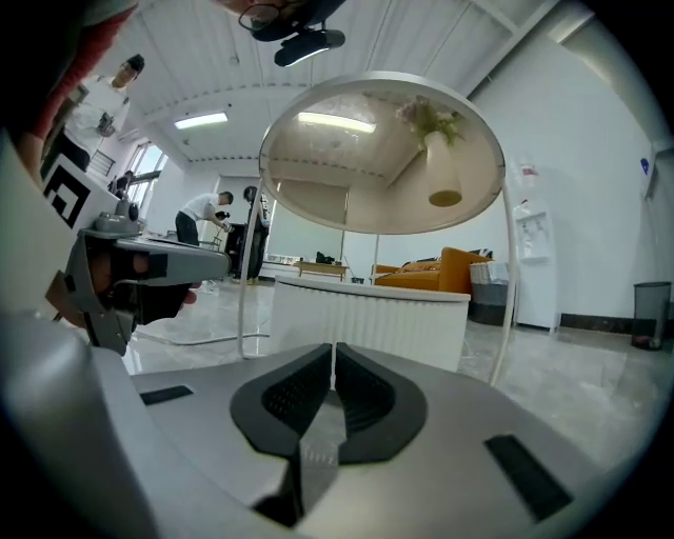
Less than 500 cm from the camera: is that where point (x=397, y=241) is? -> Yes.
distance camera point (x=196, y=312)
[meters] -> 0.528 m.
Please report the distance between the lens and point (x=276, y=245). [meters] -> 3.473 m.
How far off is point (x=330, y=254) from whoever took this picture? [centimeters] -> 358.0 cm.
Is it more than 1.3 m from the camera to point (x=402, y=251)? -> Yes.
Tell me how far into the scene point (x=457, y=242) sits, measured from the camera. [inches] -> 65.2 in.
